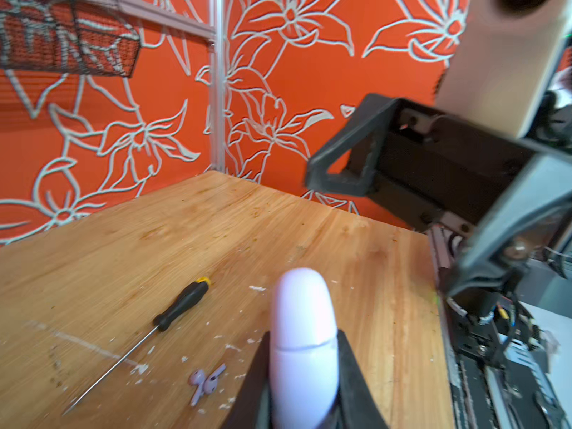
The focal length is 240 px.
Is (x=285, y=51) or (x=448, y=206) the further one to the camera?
(x=285, y=51)

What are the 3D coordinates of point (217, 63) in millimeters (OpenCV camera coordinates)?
(-217, -451, 769)

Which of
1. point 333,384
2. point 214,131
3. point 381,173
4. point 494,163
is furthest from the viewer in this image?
point 214,131

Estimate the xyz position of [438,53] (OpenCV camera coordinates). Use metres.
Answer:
(0.362, -0.356, 0.534)

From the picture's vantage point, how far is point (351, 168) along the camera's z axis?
0.547 ft

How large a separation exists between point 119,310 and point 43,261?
183 millimetres

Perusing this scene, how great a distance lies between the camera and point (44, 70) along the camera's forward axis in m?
0.363

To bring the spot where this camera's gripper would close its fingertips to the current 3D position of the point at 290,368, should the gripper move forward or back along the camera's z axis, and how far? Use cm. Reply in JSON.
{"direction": "back", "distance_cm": 3.2}

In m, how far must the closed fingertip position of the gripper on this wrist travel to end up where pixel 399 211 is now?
0.112

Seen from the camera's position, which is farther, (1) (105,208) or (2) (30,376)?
(1) (105,208)

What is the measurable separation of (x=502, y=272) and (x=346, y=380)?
0.102 m

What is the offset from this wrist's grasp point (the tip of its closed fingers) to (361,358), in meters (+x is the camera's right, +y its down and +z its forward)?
(0.097, 0.132, 0.226)

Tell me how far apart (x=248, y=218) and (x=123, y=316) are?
1.030 ft

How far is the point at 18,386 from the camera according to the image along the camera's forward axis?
272 mm

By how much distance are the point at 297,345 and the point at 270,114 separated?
78.7 cm

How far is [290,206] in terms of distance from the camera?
2.256 ft

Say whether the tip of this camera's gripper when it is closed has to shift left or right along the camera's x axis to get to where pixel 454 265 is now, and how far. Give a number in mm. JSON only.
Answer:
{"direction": "right", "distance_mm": 53}

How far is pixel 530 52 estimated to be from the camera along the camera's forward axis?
0.100 meters

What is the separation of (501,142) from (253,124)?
0.774m

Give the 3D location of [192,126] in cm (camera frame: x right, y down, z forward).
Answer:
(-29.5, -26.5, 77.7)

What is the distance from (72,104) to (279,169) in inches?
20.73

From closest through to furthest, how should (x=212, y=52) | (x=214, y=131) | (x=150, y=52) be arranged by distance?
1. (x=150, y=52)
2. (x=212, y=52)
3. (x=214, y=131)

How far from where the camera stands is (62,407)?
0.852 ft

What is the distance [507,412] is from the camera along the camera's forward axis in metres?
0.280

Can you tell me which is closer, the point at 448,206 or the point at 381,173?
the point at 448,206

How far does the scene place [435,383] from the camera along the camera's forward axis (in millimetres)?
301

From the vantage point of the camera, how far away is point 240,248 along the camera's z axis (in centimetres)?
50.1
